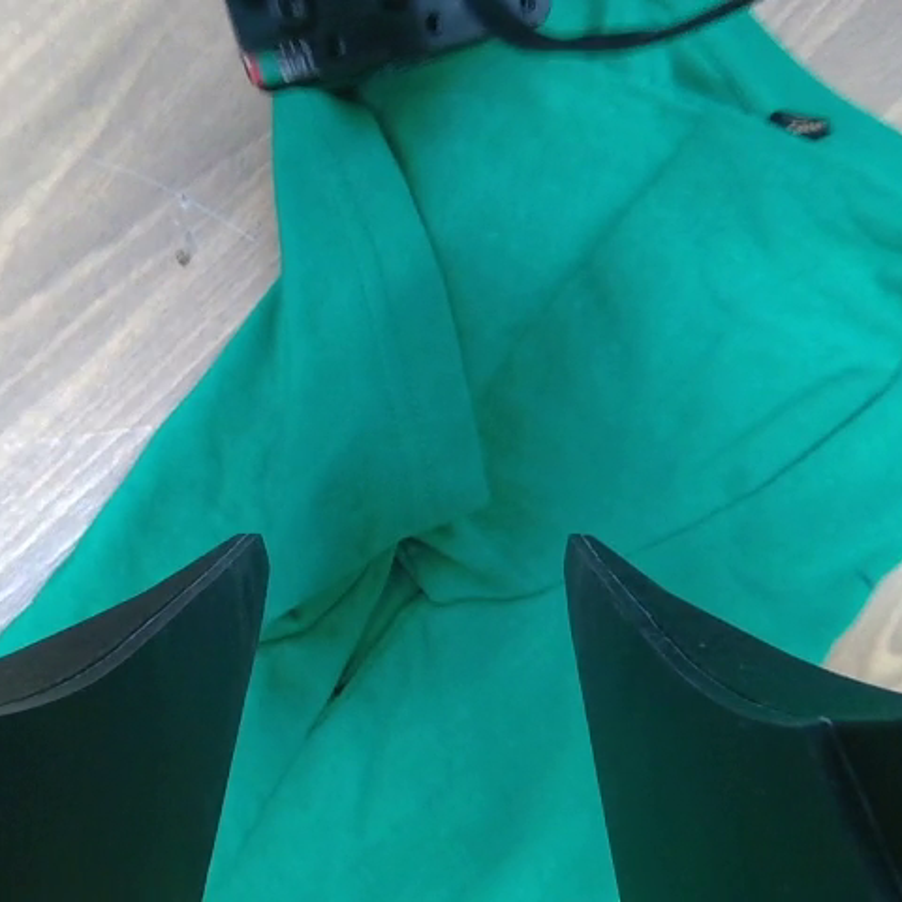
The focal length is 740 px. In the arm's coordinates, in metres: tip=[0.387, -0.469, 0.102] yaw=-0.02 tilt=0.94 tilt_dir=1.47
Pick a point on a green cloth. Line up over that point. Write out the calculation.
Green cloth: pixel (579, 299)
Spot straight below the gripper: (397, 536)
Error right in the picture ~ 0.057 m
Error up in the picture ~ 0.074 m
Picture right, in the arm's axes = (cos(yaw), sin(yaw)) = (cos(-0.02), sin(-0.02)) = (1.000, -0.020)
Picture up, in the arm's axes = (-sin(yaw), cos(yaw)) = (0.020, 1.000)
Move = error right * picture right + error up * picture up = 0.057 * (1.000, -0.020) + 0.074 * (0.020, 1.000) = (0.058, 0.073) m
Goal = tip + move = (0.387, -0.469) + (0.058, 0.073) = (0.445, -0.396) m
Distance to move = sqrt(0.058**2 + 0.073**2) = 0.093 m
Lined up to begin with (within 0.02 m)? 0.093 >= 0.02, so no
